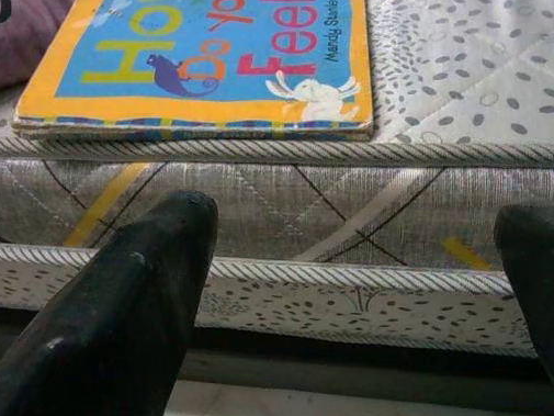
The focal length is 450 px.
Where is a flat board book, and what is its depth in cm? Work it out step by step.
Location: (206, 37)
Endpoints: (51, 43), (368, 43)
Apparent size = 368 - 51 = 317 px
True size ≈ 18.7 cm
Distance from the camera = focal length * true size / apparent size = 450 * 18.7 / 317 = 26.5 cm
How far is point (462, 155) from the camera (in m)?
0.215
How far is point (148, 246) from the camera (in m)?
0.070
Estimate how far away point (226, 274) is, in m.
0.262
